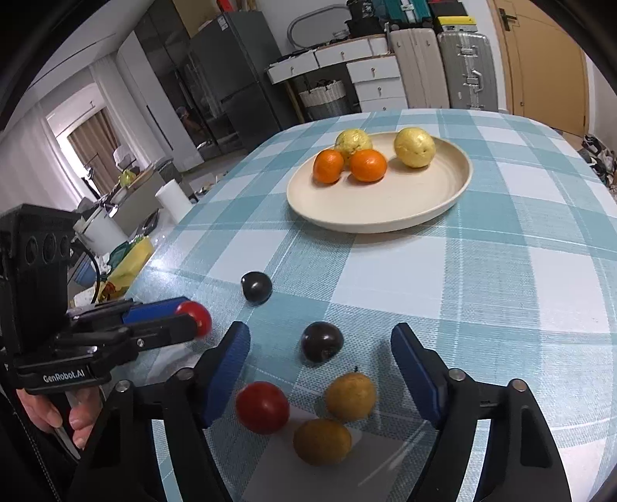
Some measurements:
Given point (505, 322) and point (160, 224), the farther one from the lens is point (160, 224).
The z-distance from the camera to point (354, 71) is 124.8 centimeters.
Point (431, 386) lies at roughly 6.7 centimeters from the camera.
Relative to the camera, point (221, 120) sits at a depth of 215.1 centimeters.
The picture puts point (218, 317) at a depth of 19.2 centimeters.
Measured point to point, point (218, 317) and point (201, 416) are 14.3 centimeters apart.
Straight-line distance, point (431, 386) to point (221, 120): 293.1 centimeters.
